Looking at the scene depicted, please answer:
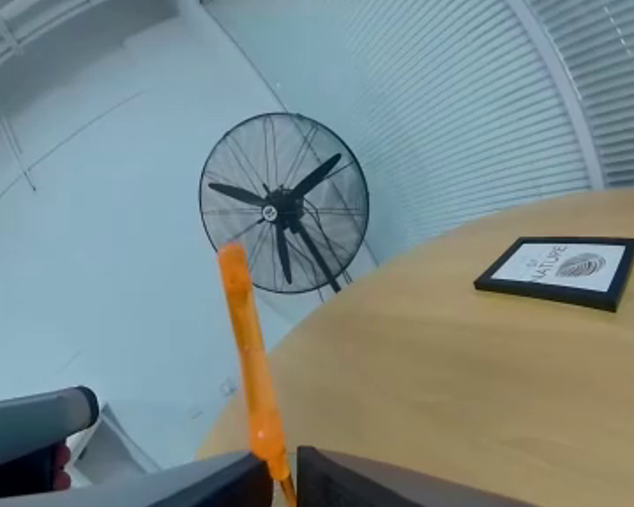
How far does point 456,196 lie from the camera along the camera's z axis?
89.2cm

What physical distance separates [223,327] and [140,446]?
0.93 metres

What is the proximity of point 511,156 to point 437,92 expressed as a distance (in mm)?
276

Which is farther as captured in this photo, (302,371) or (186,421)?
(186,421)

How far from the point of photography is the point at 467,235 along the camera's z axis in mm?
611

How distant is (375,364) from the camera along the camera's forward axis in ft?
1.14

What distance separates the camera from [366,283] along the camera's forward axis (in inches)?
26.64

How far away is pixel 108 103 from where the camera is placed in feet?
4.15

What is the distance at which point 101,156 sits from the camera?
1.23 m

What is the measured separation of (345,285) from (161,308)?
1.00m

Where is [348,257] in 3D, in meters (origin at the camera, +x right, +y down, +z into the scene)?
(0.135, 0.013, 1.147)

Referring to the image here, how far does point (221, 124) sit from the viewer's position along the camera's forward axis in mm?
1480

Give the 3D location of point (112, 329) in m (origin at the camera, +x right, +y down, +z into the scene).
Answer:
(-1.111, 0.365, 1.163)

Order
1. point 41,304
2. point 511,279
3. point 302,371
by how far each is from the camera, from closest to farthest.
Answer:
point 511,279 < point 302,371 < point 41,304

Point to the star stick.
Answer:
(248,354)

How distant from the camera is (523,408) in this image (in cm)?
17.7

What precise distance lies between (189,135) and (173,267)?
76.0 cm

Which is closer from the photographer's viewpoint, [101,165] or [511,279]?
[511,279]
